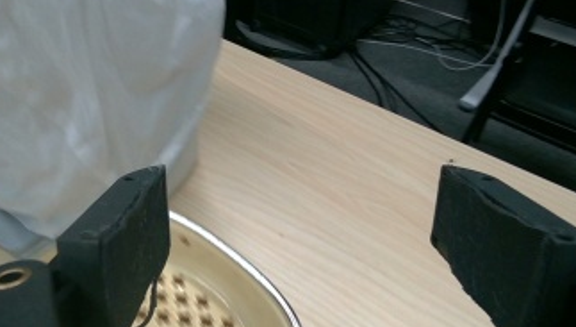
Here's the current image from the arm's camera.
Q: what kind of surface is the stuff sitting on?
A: a light wood-grain tabletop
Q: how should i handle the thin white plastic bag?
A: gently, so it doesn't tear
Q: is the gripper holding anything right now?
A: no, nothing between the jaws
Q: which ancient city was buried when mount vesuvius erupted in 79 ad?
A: pompeii was buried by the eruption, along with nearby herculaneum.
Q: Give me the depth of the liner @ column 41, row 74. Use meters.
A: 0.205
